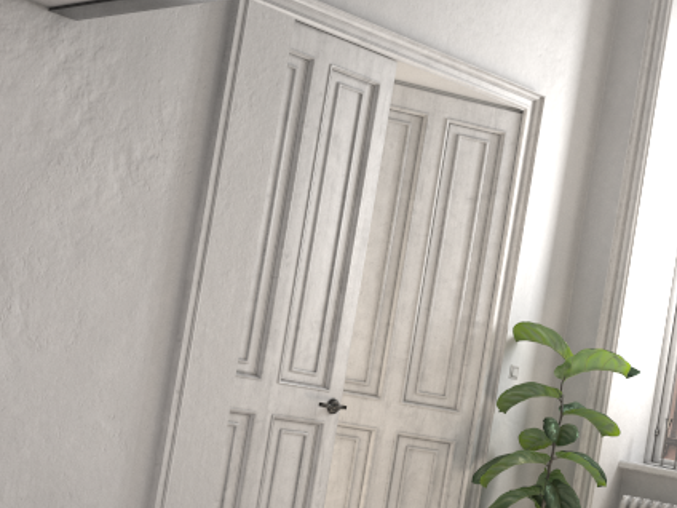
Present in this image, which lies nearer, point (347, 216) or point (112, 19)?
point (112, 19)

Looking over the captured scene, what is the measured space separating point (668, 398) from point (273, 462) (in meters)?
2.81

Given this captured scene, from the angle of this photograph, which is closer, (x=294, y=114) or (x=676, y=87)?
(x=294, y=114)

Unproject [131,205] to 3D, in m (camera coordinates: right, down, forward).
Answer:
(-0.93, -0.22, 6.31)

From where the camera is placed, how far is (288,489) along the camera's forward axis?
717cm

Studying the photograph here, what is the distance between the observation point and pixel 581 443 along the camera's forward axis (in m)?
8.45

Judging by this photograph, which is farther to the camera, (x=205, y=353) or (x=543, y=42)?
(x=543, y=42)

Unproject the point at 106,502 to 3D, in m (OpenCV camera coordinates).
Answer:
(-1.04, 1.12, 6.28)

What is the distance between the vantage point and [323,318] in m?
7.29

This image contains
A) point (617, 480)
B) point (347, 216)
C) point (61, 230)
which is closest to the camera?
point (61, 230)

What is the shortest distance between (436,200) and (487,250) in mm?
414

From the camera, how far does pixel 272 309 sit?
6995mm

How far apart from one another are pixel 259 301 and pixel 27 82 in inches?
66.8

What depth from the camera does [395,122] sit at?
802 cm

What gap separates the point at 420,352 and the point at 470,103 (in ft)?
4.69

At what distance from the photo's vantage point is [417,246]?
8.04m

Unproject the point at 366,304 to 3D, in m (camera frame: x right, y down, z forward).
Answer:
(0.15, 0.28, 7.93)

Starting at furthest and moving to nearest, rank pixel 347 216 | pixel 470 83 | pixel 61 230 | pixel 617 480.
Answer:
pixel 617 480, pixel 470 83, pixel 347 216, pixel 61 230

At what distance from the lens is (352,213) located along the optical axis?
7395mm

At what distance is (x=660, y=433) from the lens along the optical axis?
8.72 m

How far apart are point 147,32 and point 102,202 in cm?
79

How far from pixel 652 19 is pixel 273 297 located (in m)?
3.14

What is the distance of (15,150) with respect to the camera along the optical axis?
585 centimetres
